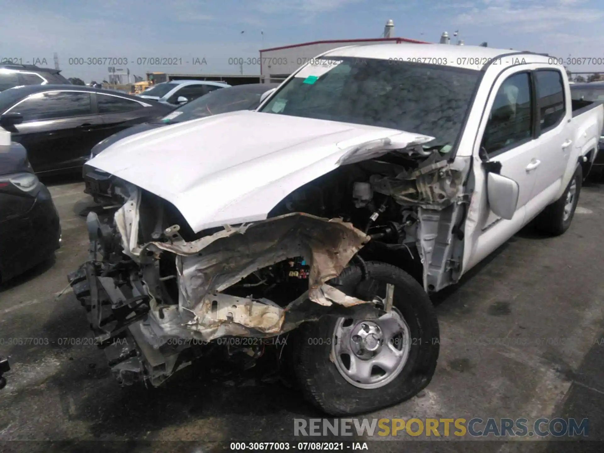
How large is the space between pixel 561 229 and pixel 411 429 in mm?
3894

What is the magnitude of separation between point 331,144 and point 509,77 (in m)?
1.83

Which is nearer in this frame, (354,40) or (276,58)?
(354,40)

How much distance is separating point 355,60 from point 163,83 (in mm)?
9975

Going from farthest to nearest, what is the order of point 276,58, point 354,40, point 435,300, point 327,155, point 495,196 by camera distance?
point 276,58, point 354,40, point 435,300, point 495,196, point 327,155

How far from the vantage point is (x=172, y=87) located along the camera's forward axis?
37.6 feet

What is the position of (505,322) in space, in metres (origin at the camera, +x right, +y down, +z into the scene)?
(1.59, 0.75, 3.60)

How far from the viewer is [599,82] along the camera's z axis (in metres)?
8.99

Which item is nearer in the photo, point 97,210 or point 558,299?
point 558,299

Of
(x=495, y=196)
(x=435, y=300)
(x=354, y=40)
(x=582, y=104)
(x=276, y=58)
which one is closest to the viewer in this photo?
(x=495, y=196)

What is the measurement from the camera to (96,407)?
258 cm

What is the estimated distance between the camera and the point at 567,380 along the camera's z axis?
2930 mm

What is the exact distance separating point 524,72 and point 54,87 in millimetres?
6493

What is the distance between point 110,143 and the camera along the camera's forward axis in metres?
5.59

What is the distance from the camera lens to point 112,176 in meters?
2.72

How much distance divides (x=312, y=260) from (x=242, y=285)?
395 millimetres

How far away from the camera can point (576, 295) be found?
13.4 ft

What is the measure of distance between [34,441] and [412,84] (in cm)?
323

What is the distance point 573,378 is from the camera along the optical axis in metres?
2.95

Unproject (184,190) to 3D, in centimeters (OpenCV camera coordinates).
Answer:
(-53, -16, 207)

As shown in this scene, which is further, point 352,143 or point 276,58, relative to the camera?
point 276,58

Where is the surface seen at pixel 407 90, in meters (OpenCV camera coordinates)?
(0.77, -0.99, 3.34)

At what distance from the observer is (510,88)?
3.46 metres
